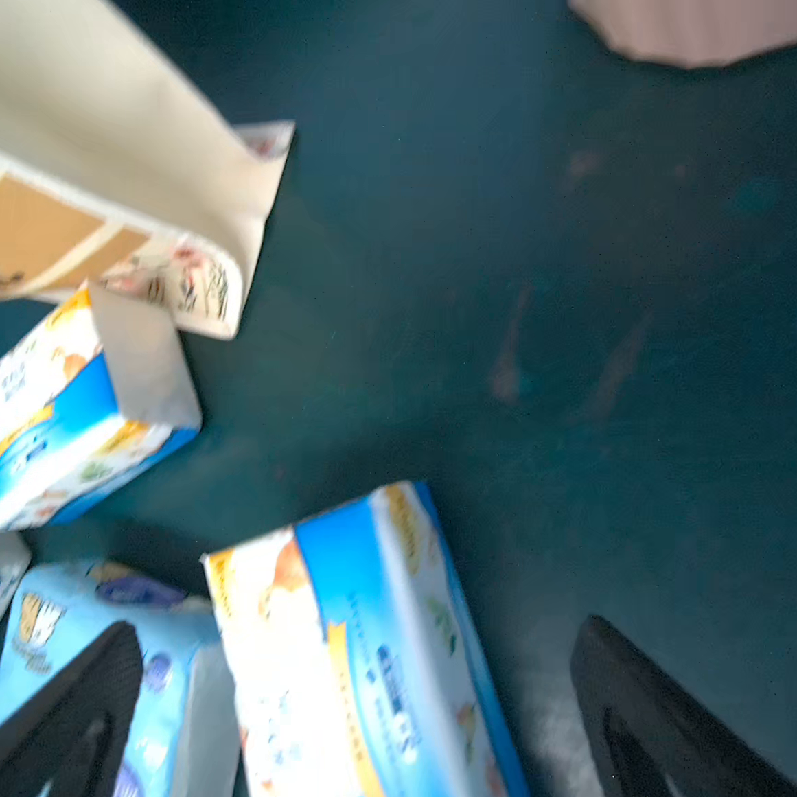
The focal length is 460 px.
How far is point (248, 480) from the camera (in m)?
0.281
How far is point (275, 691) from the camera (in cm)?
17.2
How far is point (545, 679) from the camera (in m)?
0.199
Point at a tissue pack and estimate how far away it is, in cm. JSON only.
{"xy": [375, 736], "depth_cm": 15.5}
